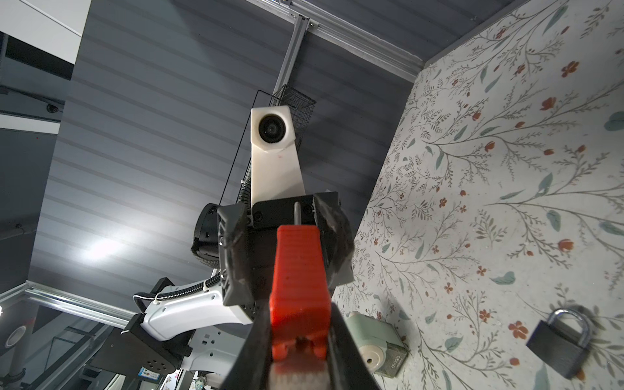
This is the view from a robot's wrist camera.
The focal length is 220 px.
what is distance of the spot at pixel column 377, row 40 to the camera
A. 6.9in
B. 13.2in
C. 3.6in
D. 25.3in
D
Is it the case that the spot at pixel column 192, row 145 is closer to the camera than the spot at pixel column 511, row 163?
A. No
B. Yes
A
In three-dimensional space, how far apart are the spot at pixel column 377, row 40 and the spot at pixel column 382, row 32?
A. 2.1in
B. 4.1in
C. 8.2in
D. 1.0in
D
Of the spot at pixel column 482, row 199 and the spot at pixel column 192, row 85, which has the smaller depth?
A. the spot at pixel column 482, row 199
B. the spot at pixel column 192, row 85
A
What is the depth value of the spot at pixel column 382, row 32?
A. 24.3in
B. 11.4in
A
